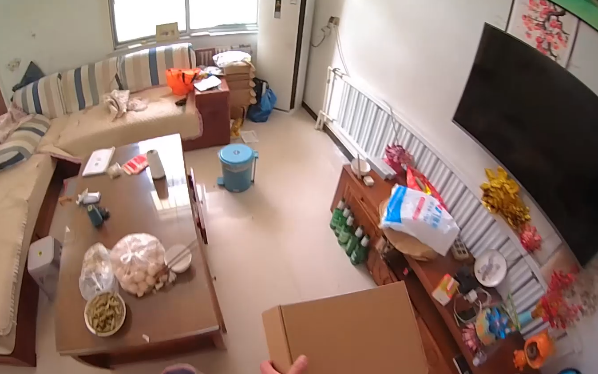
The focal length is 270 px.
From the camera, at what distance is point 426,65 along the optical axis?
4.765ft

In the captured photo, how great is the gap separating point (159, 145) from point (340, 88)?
1641 mm

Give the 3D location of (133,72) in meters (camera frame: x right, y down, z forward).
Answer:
(-1.619, -1.203, 2.214)

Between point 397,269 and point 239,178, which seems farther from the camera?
point 239,178

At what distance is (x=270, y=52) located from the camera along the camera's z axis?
254.6 centimetres

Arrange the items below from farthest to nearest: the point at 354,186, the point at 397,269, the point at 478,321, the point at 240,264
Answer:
the point at 354,186 → the point at 240,264 → the point at 397,269 → the point at 478,321

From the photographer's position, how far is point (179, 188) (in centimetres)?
138.0

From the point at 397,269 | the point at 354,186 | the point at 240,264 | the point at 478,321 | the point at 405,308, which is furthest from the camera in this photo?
the point at 354,186

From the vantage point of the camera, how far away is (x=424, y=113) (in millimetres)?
1564

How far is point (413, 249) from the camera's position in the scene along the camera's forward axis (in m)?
1.306

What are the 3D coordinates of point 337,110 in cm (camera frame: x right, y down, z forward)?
(37.6, -74.0, 256.4)

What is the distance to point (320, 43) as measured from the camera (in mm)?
2501

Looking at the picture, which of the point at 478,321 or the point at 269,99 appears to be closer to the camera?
the point at 478,321

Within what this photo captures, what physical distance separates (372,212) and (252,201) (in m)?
0.909

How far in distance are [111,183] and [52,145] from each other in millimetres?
1382

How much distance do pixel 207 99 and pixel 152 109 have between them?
21.09 inches

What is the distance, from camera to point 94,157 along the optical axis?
1462mm

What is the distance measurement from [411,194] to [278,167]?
1247mm

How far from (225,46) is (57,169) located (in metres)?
2.158

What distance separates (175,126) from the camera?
2.143m

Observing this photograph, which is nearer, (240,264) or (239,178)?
(240,264)

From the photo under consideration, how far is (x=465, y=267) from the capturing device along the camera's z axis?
51.49 inches

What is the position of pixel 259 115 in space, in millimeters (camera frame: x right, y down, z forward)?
(-397, -732, 2716)
